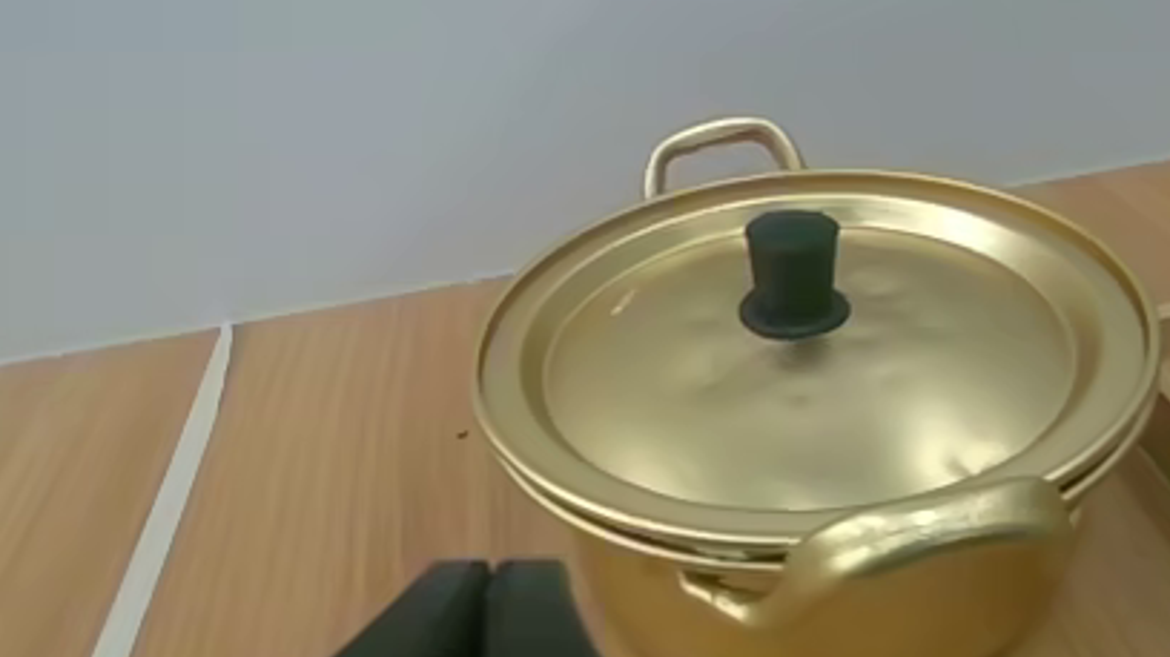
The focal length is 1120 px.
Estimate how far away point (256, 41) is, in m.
0.438
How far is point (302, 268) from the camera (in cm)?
49.0
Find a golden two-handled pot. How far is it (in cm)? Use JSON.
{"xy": [818, 408], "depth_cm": 25.4}
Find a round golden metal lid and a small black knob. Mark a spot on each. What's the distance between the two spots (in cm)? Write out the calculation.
Round golden metal lid: at (990, 351), depth: about 26.6 cm
Small black knob: at (792, 302), depth: about 27.4 cm
Offset across the image: about 4.8 cm
Depth offset = 27.4 - 26.6 = 0.8 cm
Straight-line distance = sqrt(offset across the image^2 + depth offset^2) = sqrt(4.8^2 + 0.8^2) = 4.9 cm
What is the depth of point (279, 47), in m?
0.440
